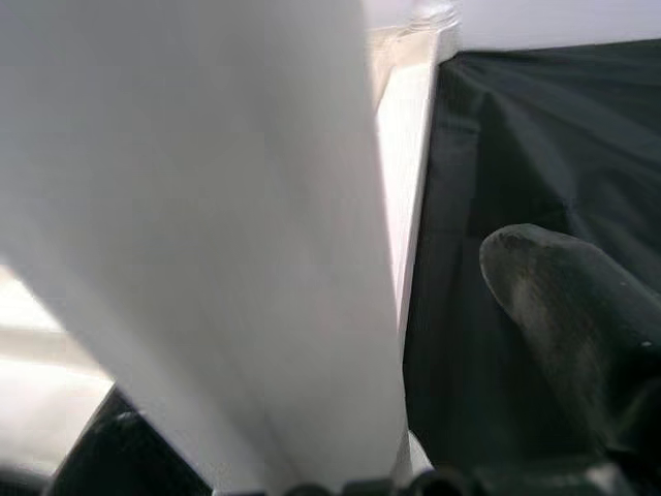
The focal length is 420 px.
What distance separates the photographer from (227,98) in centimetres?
7.6

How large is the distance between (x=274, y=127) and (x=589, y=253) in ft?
0.22

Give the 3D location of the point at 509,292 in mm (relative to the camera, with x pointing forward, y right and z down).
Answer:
(86, 37, 10)

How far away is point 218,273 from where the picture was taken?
8.6 centimetres

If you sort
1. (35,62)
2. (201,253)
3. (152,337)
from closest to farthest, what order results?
(35,62), (201,253), (152,337)

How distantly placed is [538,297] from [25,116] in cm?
9.2

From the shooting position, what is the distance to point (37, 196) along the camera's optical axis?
0.241 feet

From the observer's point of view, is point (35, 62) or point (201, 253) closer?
point (35, 62)

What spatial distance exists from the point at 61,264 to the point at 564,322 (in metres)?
0.10

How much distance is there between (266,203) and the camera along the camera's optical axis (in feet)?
0.28

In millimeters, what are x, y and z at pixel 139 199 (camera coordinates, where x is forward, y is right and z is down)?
(83, -38, -8)

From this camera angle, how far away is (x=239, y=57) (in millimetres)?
75

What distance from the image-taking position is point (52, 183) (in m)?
0.07

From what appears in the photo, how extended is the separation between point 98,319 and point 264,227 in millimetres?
40

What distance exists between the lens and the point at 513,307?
0.278 ft

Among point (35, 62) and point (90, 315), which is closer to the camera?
point (35, 62)

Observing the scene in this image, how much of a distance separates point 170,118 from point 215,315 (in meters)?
0.04

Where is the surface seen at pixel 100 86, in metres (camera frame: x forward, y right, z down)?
(0.065, -0.036, -0.024)

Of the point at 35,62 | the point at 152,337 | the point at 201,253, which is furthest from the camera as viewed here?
the point at 152,337

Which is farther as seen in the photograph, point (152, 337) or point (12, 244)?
point (152, 337)

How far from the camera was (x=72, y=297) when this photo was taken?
89mm

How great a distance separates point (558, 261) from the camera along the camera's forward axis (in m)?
0.08

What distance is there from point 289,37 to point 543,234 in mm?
69
